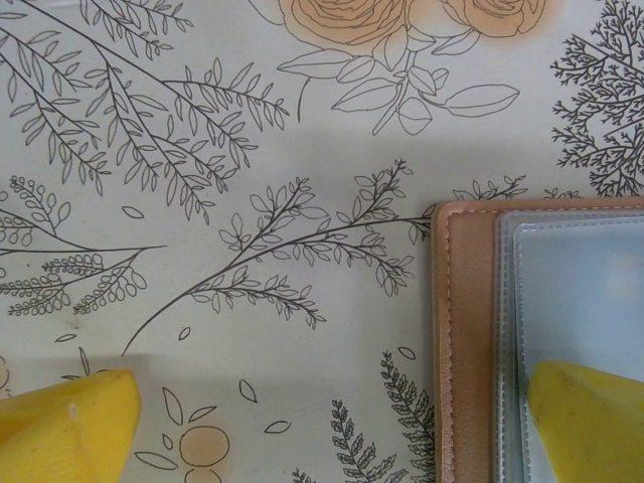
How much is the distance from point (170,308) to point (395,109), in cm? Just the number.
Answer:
7.9
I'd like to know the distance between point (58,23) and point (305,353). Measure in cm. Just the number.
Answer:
10.6
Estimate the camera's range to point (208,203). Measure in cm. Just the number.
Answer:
10.1
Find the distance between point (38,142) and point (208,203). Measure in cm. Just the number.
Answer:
4.6
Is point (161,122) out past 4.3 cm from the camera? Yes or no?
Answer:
yes
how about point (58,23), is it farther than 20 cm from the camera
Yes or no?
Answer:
no
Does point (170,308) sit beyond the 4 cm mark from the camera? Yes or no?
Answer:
yes
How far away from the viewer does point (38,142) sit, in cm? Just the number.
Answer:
9.9
